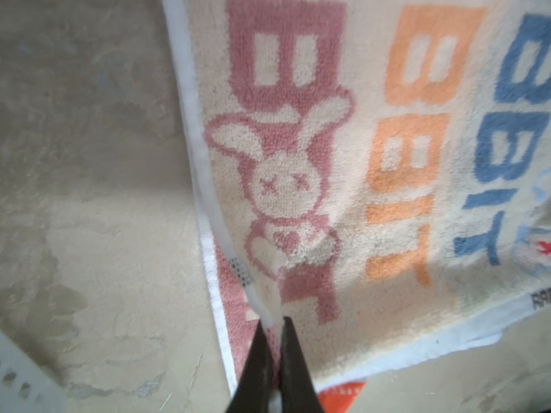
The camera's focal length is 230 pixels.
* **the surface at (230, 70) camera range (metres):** 0.086
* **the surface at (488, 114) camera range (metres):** 0.112
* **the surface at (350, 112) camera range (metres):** 0.099
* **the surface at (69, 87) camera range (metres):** 0.085
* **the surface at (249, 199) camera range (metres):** 0.104
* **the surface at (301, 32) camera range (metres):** 0.084
